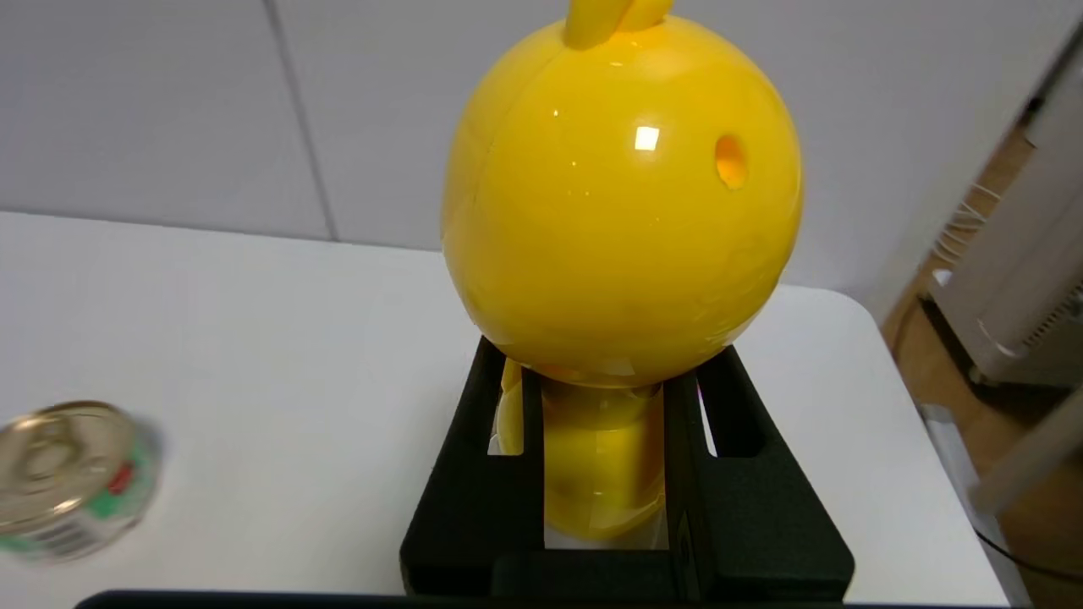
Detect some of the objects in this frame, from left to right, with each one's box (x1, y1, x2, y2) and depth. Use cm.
small tin can: [0, 401, 157, 562]; 23.9 cm
white appliance: [930, 69, 1083, 387]; 114.5 cm

